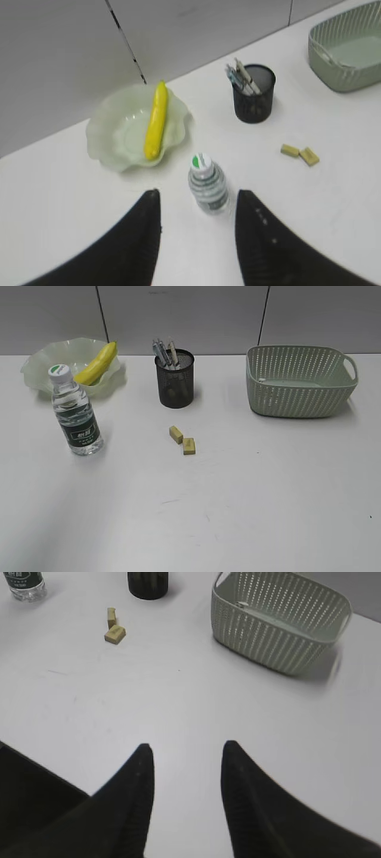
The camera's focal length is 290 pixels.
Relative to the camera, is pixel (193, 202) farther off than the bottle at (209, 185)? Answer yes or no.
yes
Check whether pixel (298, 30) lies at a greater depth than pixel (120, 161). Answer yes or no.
yes
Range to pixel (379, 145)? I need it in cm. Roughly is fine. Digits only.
54
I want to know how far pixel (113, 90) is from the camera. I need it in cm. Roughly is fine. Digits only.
67
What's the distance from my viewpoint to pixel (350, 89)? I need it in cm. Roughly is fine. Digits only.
60
